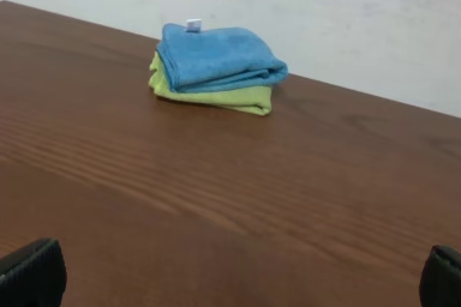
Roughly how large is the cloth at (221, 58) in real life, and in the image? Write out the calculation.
True size ~ 14.8 cm
Edges: (161, 58), (277, 58)
Size in pixels = 277 - 161 = 116 px
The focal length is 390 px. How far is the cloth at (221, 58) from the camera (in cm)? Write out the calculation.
Distance = focal length * true size / size in pixels = 390 * 14.8 / 116 = 49.8 cm
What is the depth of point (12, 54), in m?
0.524
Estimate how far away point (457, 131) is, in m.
0.561
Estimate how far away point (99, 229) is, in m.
0.306
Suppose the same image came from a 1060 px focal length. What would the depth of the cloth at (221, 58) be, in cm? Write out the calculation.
Distance = focal length * true size / size in pixels = 1060 * 14.8 / 116 = 135.2 cm
